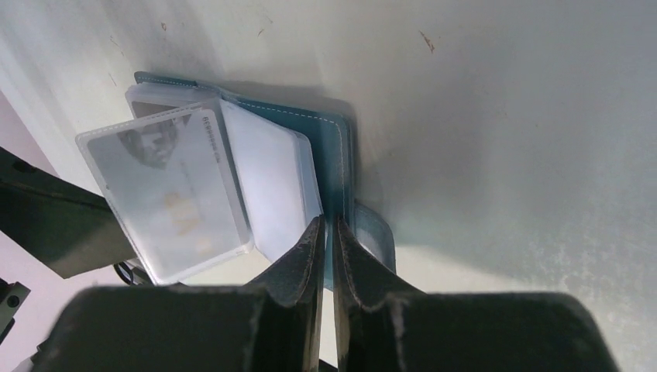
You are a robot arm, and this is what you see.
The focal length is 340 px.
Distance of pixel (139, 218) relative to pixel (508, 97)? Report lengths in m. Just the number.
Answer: 0.163
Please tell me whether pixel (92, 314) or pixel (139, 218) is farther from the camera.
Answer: pixel (139, 218)
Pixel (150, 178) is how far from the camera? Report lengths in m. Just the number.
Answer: 0.157
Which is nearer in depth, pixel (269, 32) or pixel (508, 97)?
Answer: pixel (508, 97)
